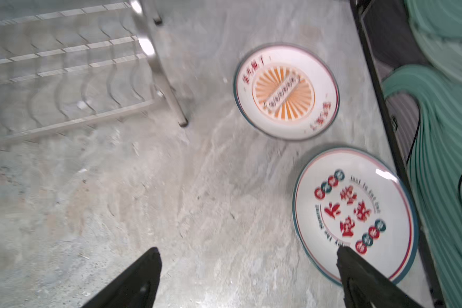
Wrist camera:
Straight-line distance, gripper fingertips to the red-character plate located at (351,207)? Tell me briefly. The separation between the fingertips and the red-character plate located at (351,207) measures 10.4 inches.
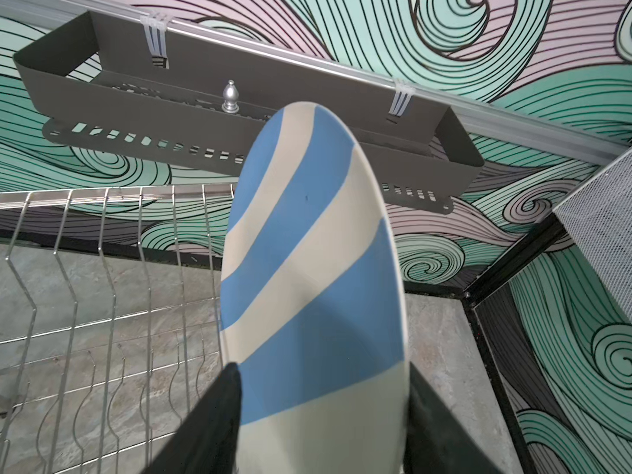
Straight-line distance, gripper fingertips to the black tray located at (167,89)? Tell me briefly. The separation between the fingertips and the black tray located at (167,89) measures 13.5 inches.
